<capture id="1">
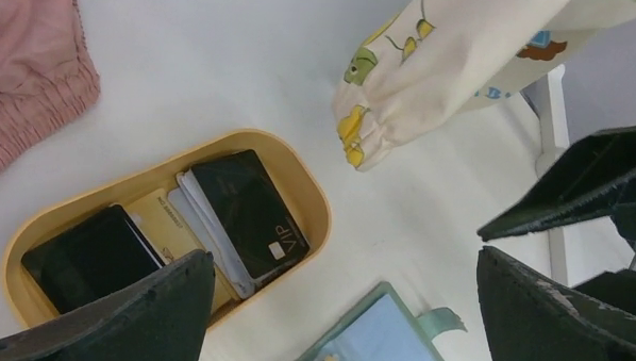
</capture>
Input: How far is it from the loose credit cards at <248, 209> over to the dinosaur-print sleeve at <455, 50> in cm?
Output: 17.4 centimeters
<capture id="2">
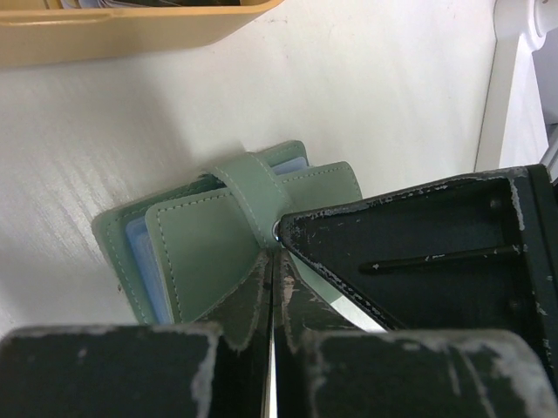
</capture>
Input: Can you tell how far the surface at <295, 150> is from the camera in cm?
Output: 18.4 centimeters
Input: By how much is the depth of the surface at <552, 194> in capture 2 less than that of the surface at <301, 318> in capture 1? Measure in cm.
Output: 22.8 centimeters
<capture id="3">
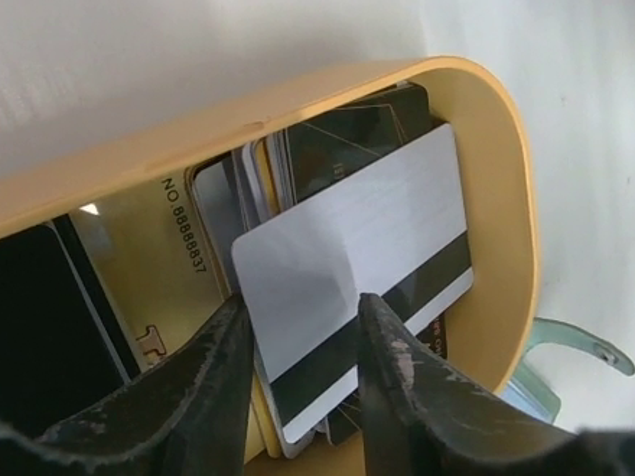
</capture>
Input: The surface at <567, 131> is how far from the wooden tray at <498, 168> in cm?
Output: 10.0 centimeters
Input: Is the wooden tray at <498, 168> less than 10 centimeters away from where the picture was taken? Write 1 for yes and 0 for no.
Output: 0
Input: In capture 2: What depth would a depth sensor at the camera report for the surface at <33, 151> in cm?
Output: 11.8 centimeters
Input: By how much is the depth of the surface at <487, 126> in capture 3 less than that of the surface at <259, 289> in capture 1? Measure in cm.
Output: 13.5 centimeters
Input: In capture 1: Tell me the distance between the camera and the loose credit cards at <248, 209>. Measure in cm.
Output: 31.6 centimeters
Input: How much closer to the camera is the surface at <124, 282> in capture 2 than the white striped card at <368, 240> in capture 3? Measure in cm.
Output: 2.7 centimeters
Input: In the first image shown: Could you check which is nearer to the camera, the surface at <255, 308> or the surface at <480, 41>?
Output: the surface at <480, 41>
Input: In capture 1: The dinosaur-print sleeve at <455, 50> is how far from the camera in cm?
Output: 20.7 centimeters
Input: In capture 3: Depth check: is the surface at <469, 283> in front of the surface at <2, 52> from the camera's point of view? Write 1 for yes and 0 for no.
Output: 0
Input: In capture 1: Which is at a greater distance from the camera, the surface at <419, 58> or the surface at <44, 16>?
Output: the surface at <44, 16>
